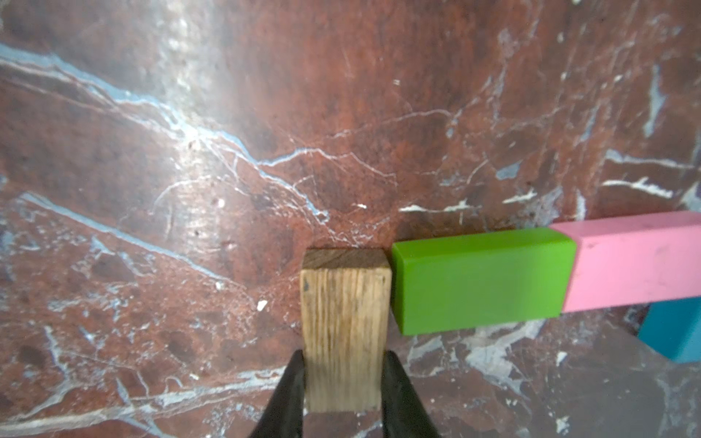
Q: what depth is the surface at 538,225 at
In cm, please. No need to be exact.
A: Approximately 10 cm
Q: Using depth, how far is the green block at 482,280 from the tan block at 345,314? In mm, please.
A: Approximately 48 mm
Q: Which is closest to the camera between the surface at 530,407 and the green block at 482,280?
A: The green block at 482,280
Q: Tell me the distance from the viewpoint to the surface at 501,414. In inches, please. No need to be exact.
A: Approximately 5 in
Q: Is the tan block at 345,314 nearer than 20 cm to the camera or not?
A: Yes
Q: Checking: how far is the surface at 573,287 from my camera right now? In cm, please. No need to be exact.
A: Approximately 9 cm
